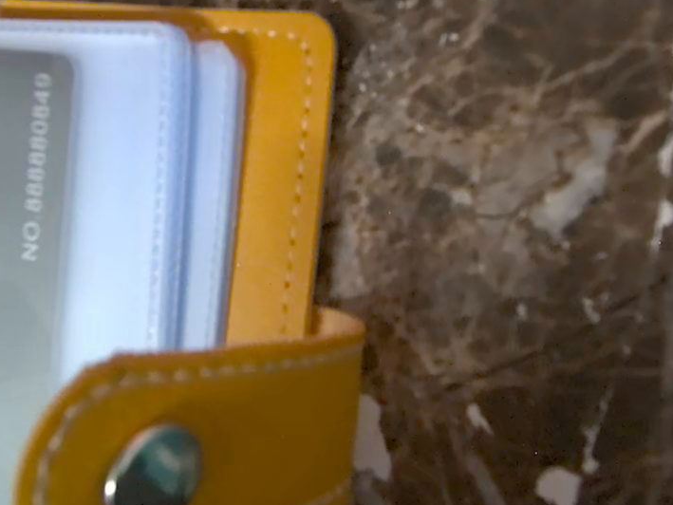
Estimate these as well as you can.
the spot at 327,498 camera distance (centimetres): 8.6
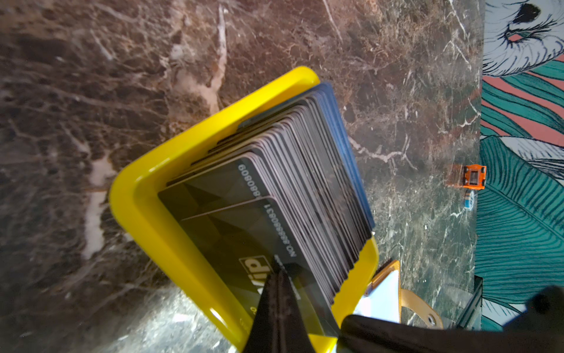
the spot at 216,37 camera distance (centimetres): 10.8
